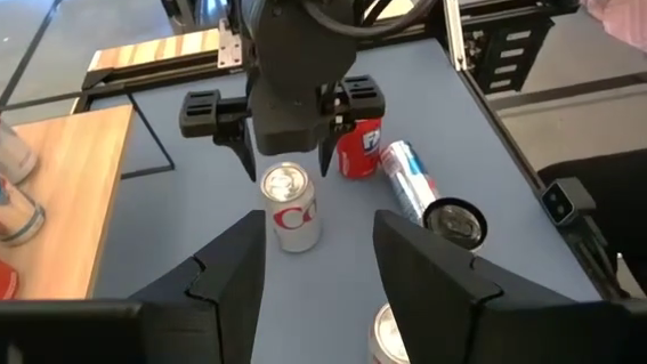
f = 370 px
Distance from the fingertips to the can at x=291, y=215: 31.7 cm.
